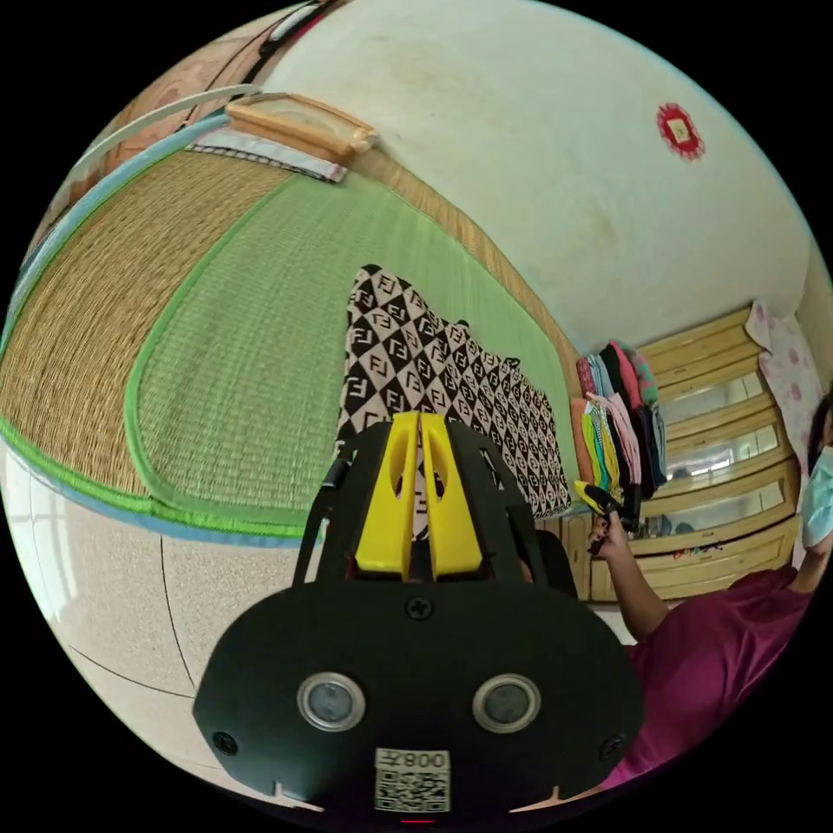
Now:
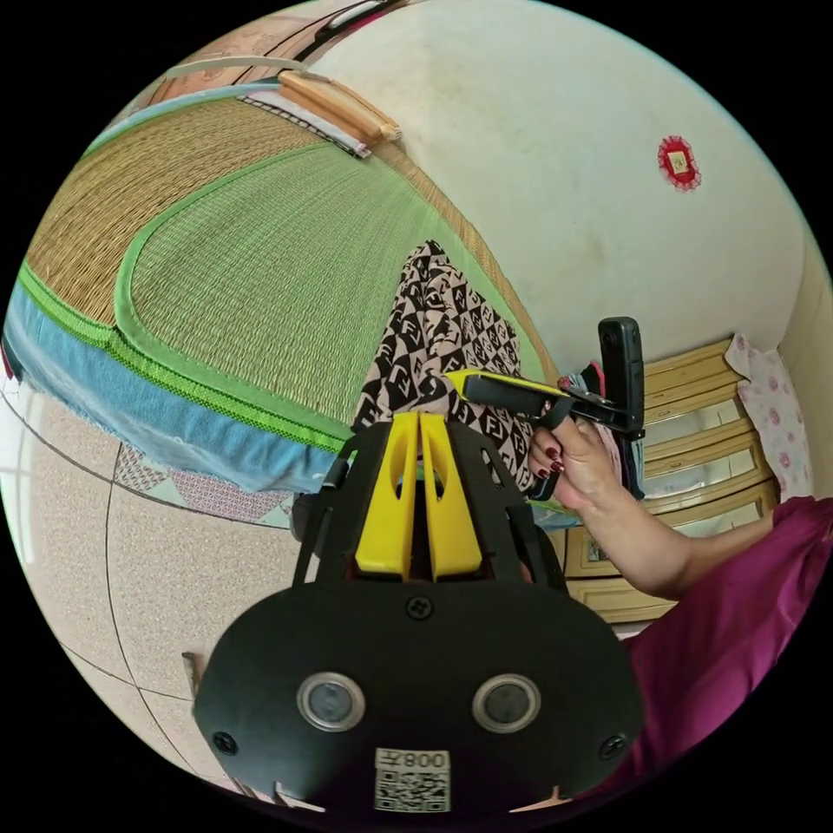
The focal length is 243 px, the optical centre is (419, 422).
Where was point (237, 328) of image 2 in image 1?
[248, 462]
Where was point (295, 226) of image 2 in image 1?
[272, 315]
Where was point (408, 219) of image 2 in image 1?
[395, 242]
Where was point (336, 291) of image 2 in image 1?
[327, 381]
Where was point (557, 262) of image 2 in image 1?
[565, 244]
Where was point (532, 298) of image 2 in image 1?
[543, 283]
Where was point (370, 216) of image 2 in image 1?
[351, 260]
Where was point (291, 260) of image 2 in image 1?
[277, 364]
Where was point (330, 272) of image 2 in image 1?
[318, 360]
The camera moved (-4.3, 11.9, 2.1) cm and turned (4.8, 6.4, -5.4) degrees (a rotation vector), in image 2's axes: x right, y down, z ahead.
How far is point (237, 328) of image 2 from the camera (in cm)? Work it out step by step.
Same point in image 1: (248, 462)
Lens distortion: too large to triangulate
Estimated depth ≈ 16.2 cm
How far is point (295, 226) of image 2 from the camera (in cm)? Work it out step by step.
Same point in image 1: (272, 315)
Lens distortion: too large to triangulate
Estimated depth ≈ 22.6 cm
